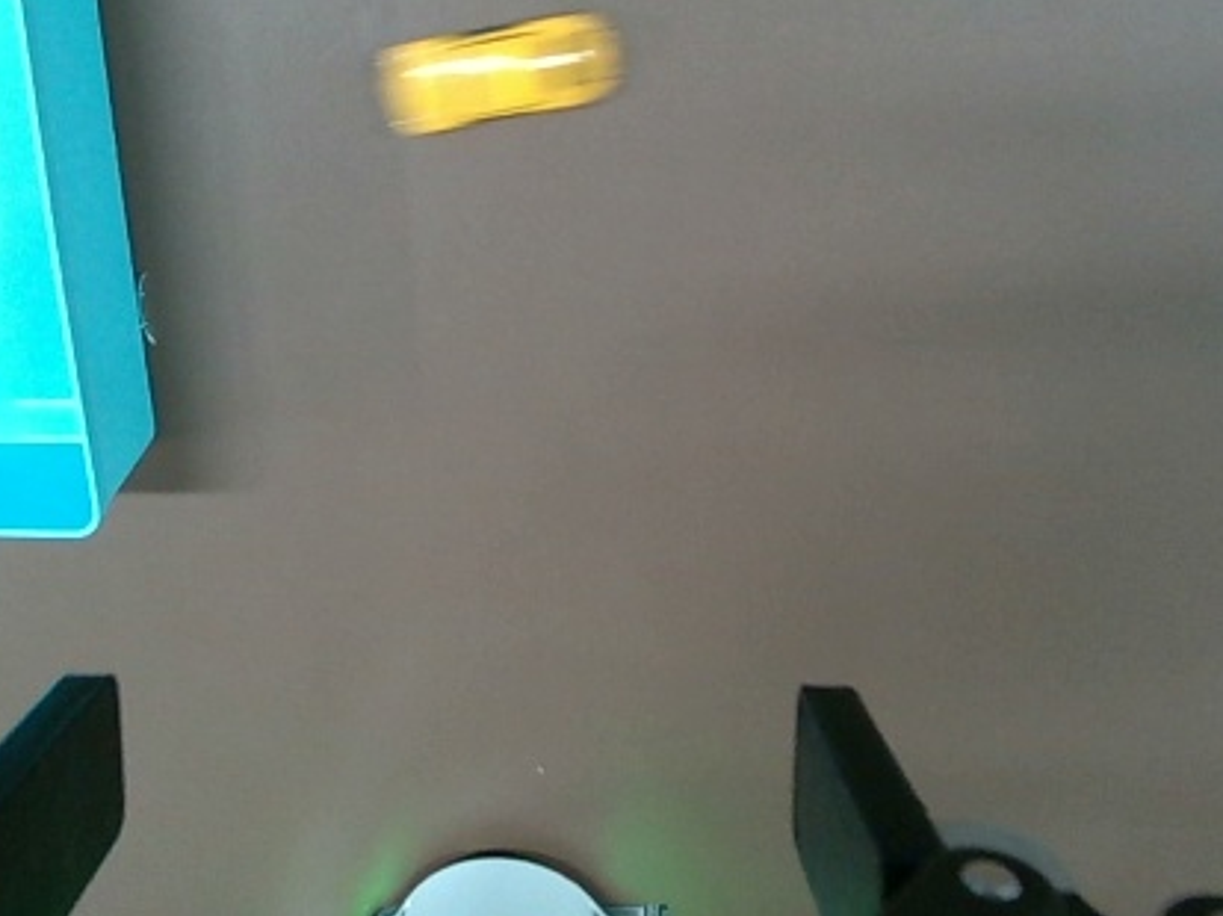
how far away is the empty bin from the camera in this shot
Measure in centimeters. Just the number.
61.9
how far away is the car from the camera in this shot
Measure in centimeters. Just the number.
60.4
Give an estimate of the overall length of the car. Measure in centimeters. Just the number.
12.8
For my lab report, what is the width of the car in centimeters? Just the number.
4.6
